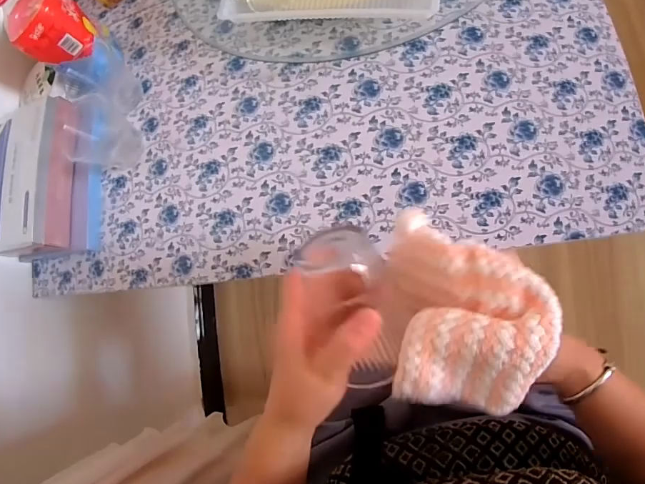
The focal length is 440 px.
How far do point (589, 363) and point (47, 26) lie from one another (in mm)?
622

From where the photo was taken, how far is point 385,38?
439 millimetres

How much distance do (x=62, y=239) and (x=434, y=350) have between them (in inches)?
18.46

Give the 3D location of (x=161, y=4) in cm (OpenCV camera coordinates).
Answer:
(-24.0, -33.8, 53.7)

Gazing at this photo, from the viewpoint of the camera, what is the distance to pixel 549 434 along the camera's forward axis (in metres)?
0.333

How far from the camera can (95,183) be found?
52.0 cm

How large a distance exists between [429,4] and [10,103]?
0.593 m

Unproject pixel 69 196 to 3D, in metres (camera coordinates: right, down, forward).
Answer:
(-0.328, -0.057, 0.497)

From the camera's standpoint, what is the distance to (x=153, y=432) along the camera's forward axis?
18.59 inches

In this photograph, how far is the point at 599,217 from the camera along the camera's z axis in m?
0.367

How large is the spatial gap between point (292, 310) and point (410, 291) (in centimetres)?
8.7

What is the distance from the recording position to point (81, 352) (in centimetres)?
65.7

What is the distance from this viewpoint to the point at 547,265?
3.091 ft

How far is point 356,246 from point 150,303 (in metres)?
0.676

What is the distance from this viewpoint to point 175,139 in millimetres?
494

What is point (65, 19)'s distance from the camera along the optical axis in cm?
40.9

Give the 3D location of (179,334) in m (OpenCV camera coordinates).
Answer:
(-0.326, 0.208, 0.944)

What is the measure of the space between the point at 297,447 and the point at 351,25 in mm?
427
